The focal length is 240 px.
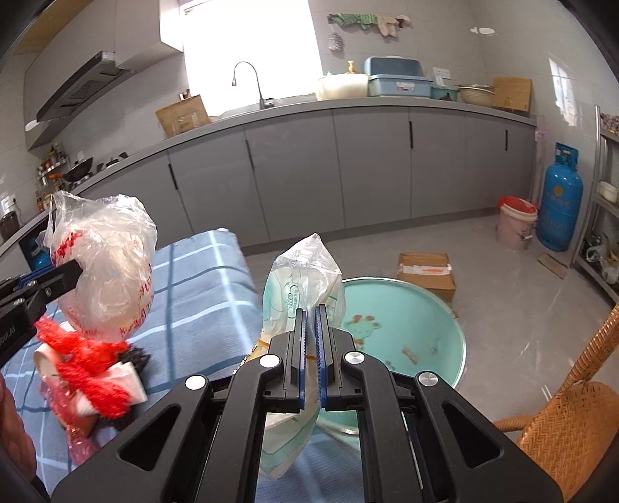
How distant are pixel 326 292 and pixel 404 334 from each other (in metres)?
0.271

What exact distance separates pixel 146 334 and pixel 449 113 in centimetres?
152.8

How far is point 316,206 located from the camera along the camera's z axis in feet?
4.064

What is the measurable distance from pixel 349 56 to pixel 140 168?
4.990 ft

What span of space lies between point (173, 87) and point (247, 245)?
4.340 feet

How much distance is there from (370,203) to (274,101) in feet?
3.064

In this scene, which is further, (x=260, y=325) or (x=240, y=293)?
(x=240, y=293)

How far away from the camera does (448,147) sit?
1085 mm

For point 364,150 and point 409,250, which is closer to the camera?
point 364,150

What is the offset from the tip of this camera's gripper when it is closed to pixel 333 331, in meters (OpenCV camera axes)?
(0.010, -0.004, -0.033)

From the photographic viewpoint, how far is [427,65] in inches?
48.37

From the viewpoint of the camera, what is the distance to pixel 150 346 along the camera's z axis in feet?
0.868

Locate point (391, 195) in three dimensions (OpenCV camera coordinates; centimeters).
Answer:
(47.0, -31.9, 123.4)

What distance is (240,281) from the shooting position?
1.257 ft

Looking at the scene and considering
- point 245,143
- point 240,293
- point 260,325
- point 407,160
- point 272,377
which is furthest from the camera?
point 407,160

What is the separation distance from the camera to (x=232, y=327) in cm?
28.0

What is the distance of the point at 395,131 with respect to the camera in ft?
3.410

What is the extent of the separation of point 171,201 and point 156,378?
116.2 cm

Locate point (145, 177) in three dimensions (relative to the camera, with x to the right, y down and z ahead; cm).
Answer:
(-88.4, -42.2, 104.4)

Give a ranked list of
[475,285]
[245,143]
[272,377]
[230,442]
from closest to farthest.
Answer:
1. [230,442]
2. [272,377]
3. [475,285]
4. [245,143]

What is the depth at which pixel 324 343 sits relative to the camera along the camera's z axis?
0.287 feet

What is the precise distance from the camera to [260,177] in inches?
44.52

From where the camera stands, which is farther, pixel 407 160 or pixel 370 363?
pixel 407 160

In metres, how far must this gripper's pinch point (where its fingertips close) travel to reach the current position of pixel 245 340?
0.166

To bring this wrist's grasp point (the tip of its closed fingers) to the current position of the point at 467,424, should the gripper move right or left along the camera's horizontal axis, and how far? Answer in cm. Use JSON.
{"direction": "right", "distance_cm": 4.2}

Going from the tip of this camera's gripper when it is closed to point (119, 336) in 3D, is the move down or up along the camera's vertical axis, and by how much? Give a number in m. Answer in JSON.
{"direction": "down", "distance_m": 0.019}

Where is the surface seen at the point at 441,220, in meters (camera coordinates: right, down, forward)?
(0.856, -0.210, 1.334)
